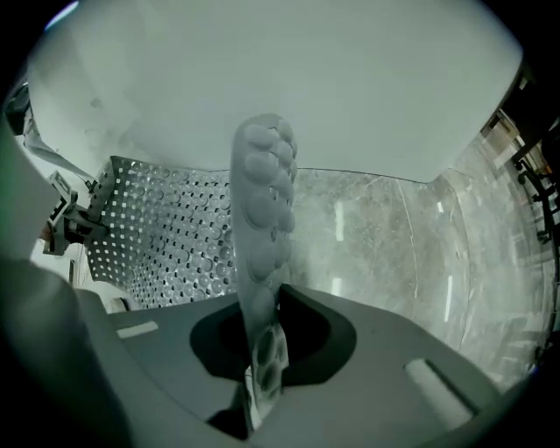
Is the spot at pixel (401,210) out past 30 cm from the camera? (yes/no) No
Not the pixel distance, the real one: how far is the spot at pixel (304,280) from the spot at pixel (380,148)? Approx. 21.4 cm
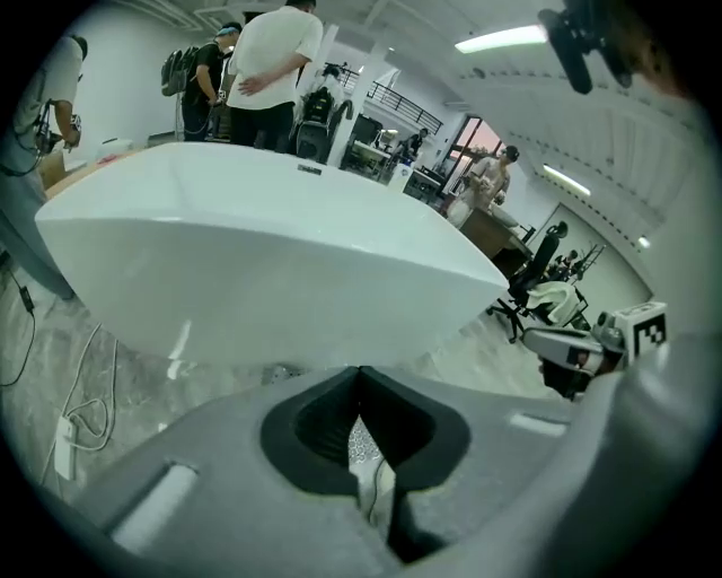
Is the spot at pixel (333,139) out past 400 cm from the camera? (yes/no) No
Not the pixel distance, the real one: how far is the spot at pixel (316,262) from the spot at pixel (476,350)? Approx. 129.7 cm
